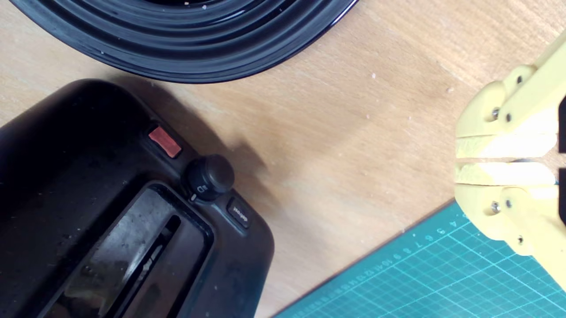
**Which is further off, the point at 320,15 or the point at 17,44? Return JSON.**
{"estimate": "point at 17,44"}

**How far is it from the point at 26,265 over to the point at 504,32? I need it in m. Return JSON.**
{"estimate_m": 0.272}

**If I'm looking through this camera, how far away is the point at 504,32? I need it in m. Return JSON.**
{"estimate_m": 0.181}

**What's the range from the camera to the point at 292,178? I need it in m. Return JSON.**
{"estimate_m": 0.299}

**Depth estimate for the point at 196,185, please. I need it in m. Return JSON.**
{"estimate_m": 0.237}

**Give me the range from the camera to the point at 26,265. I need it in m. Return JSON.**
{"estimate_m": 0.150}

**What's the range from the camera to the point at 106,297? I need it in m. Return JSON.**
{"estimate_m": 0.171}

